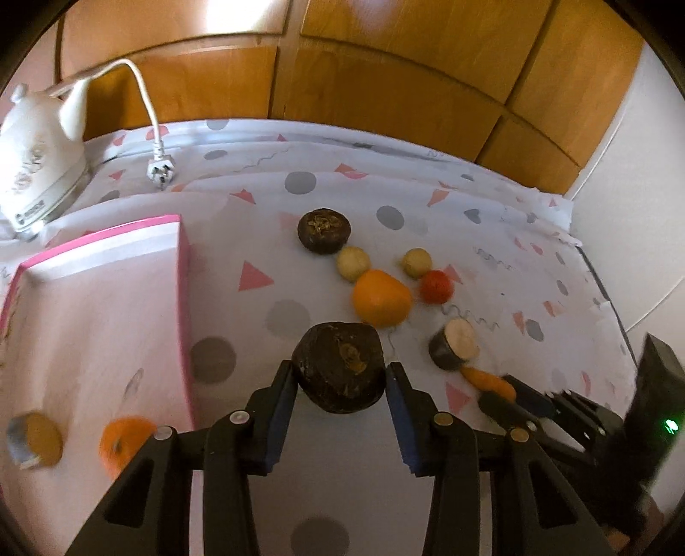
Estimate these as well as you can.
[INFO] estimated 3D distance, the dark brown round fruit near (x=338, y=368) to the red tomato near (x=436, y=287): 12.3 cm
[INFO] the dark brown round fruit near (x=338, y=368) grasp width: 4.1 cm
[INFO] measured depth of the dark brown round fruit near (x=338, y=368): 10.7 cm
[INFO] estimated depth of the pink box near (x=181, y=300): 12.9 cm
